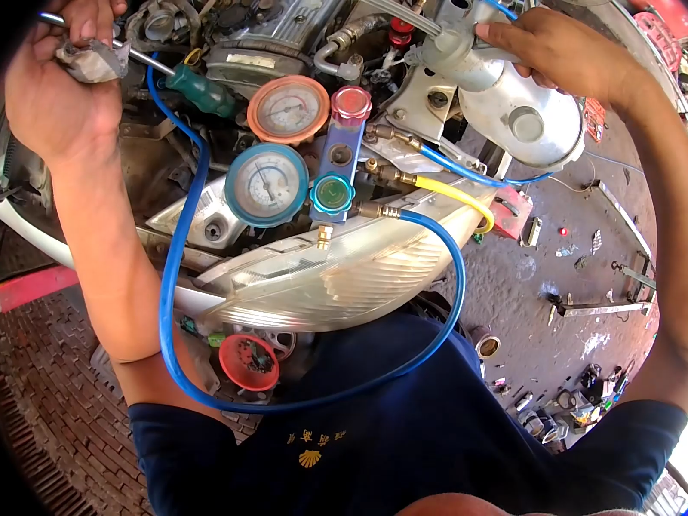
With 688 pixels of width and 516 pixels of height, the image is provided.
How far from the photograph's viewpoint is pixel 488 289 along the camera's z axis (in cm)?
145.8

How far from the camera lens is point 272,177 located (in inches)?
9.43

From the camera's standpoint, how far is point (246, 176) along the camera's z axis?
0.786 feet

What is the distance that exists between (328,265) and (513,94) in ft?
0.923

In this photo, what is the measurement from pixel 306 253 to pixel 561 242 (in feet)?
6.148

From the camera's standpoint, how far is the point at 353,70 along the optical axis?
27.0cm

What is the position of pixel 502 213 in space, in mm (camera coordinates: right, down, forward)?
(782, -221, 1126)

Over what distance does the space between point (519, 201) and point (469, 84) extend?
114.0 centimetres

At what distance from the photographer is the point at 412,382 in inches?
11.16

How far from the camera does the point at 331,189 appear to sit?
20.5cm

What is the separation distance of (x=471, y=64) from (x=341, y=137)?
14.8cm

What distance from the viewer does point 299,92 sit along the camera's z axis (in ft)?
0.765

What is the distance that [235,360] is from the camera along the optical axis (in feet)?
4.525

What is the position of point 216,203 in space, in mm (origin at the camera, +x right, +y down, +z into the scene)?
(-145, -61, 268)

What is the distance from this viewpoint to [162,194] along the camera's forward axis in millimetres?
388

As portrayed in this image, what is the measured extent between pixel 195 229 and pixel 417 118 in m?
0.296

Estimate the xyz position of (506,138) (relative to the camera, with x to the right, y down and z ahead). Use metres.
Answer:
(0.193, -0.145, 0.249)

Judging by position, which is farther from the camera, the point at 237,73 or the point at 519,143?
the point at 237,73

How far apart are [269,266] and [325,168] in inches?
4.59
